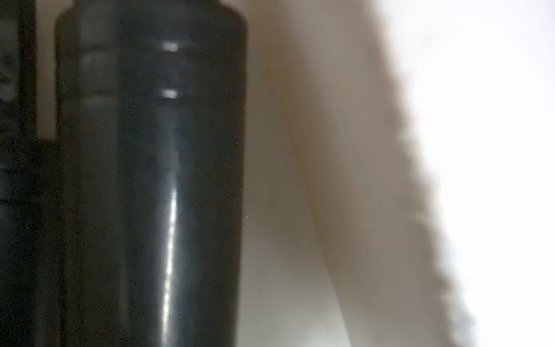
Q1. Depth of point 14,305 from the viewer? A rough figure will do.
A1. Roughly 8cm.

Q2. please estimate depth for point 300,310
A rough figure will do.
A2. Roughly 13cm.

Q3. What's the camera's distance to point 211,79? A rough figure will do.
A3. Roughly 7cm.

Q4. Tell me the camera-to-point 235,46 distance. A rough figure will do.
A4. Roughly 7cm.

